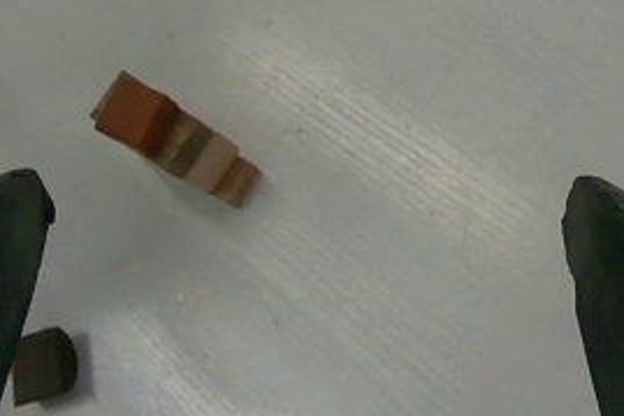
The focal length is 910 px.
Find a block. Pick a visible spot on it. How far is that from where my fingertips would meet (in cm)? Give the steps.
Where the fingertips would meet: pixel (301, 194), depth ≈ 14.9 cm
Block: pixel (45, 370), depth ≈ 47.2 cm
Forward = object depth − fingertip depth = 47.2 − 14.9 = 32.3 cm
Right of the fingertips ≈ -14.5 cm
Down from the fingertips ≈ 13.2 cm
Straight-line distance = √(forward² + right² + down²) = √(32.3² + (-14.5)² + 13.2²) = 37.8 cm
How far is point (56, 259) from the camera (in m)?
0.52
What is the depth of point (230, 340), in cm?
46.4
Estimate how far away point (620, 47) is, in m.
0.45
